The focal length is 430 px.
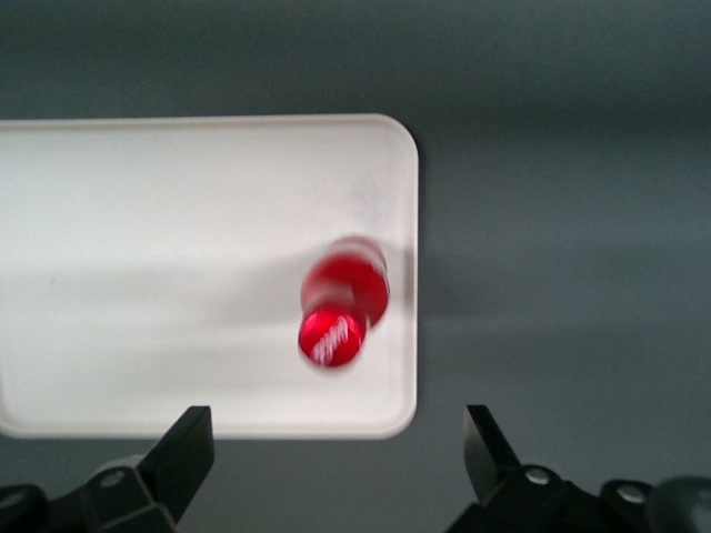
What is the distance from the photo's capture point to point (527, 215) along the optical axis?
0.345 m

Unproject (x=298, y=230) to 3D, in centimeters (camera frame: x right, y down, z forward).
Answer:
(-5.1, -2.9, 34.7)

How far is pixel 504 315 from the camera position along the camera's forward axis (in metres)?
0.359

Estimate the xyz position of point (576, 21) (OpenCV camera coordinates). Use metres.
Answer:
(0.163, -0.186, 0.321)

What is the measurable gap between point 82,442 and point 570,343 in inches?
17.27

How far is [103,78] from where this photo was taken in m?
0.329

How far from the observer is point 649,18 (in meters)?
0.320

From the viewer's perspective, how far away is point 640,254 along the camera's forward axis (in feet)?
1.147

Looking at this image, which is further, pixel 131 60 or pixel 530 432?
pixel 530 432

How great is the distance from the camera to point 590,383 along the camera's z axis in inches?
14.50

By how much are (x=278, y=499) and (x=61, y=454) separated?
0.655 ft

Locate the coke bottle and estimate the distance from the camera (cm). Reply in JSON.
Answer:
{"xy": [341, 302], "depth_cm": 18.3}

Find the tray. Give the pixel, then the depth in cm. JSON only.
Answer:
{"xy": [144, 222], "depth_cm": 34.7}

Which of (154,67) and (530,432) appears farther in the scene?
(530,432)

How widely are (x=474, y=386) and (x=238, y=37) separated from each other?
13.46 inches

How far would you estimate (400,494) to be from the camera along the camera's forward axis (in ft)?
1.269

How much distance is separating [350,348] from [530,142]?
248 mm

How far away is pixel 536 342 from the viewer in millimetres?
362
